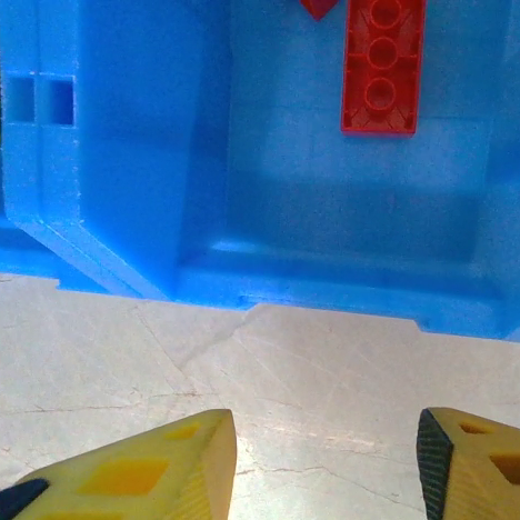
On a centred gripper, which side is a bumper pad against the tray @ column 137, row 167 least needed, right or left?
Right.
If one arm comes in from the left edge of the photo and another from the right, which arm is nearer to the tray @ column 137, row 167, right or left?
Left.
